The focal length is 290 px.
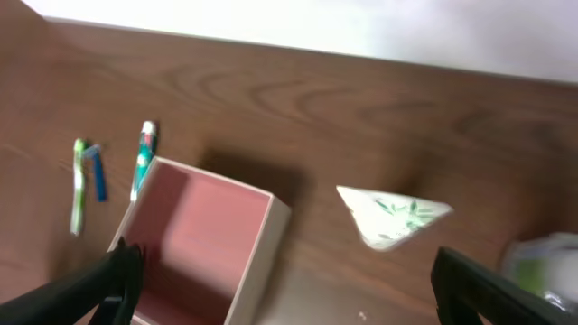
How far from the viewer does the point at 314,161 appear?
451 millimetres

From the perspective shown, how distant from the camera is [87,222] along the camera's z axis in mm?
522

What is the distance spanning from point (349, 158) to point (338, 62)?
175 mm

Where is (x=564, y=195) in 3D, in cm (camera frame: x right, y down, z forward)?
(33.8, 4.2, 35.4)

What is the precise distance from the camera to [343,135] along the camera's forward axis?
45.3 cm

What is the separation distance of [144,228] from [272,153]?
22.0cm

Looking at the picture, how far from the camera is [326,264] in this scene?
0.40m

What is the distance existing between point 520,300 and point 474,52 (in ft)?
1.42

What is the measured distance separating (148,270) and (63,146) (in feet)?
1.15

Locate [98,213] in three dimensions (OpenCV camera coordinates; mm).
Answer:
(-337, 94, 522)

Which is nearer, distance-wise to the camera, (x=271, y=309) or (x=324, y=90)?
(x=271, y=309)

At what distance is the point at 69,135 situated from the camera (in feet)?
2.00

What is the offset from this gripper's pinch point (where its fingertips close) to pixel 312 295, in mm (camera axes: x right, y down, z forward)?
(36, 144, 293)

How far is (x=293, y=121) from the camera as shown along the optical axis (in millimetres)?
483

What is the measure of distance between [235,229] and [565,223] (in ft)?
1.38

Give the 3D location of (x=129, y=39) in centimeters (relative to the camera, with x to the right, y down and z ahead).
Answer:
(-35.7, -27.8, 66.2)

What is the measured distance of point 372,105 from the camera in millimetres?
457

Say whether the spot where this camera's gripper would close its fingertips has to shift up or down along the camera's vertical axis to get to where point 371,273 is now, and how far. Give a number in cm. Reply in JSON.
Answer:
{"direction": "down", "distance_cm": 11.0}

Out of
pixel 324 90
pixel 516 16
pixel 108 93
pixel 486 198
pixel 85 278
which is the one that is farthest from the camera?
pixel 108 93

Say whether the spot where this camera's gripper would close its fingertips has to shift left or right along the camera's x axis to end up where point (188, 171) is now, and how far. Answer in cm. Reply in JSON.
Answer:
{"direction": "left", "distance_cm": 14.3}

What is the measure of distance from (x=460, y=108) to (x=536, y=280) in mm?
244

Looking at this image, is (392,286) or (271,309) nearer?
(392,286)

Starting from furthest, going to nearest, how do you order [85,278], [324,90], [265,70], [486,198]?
[265,70] → [324,90] → [486,198] → [85,278]

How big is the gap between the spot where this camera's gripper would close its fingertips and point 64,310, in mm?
58

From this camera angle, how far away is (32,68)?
28.44 inches

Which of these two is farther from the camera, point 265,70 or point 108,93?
point 108,93

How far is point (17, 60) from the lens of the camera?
29.51 inches
